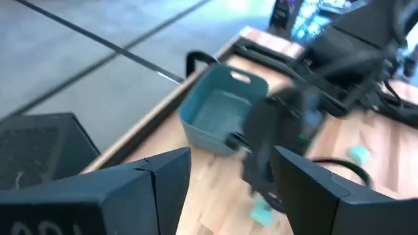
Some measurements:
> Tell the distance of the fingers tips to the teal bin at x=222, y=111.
41.3 cm
